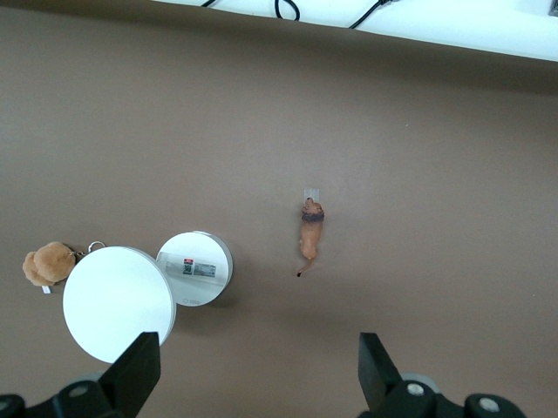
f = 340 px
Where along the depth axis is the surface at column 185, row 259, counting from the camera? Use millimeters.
537 millimeters.

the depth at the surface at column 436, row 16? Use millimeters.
548 millimeters.

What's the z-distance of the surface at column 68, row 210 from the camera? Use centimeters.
57.2 centimeters.

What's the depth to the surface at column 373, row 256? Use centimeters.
55.5 centimeters.

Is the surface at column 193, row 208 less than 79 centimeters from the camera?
Yes.

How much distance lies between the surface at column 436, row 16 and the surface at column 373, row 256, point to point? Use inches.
16.0 inches.

